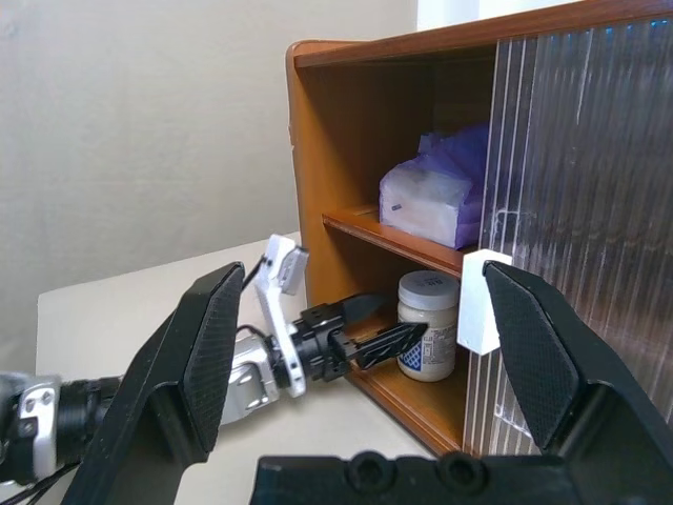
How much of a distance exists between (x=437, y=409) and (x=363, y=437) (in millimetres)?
70

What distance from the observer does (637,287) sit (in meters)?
0.170

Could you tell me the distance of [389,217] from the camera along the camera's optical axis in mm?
330

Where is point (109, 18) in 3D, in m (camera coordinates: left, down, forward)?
(0.408, -0.431, 0.759)

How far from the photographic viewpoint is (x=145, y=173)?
86.6 cm

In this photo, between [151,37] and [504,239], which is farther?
[151,37]

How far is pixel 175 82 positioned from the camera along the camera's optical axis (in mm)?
842

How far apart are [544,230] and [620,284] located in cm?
3.9

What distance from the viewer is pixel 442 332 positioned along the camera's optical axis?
1.145ft

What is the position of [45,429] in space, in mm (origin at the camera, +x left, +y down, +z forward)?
(180, 113, 258)

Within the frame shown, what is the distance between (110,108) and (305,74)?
640 mm

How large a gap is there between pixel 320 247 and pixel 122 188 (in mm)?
648

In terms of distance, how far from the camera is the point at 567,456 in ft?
0.242

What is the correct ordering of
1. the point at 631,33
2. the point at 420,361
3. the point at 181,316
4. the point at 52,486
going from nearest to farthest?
the point at 181,316 < the point at 631,33 < the point at 52,486 < the point at 420,361

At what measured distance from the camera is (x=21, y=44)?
713mm

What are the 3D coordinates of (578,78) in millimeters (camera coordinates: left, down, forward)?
(-101, -70, 166)

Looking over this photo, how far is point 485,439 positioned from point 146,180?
2.706ft

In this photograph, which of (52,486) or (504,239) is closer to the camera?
(504,239)

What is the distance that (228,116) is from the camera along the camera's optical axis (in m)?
0.917

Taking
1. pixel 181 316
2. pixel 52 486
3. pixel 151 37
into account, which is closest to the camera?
pixel 181 316

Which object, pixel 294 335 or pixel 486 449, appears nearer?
pixel 486 449

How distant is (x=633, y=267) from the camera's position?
0.169 metres

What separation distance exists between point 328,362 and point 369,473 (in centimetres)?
28.2
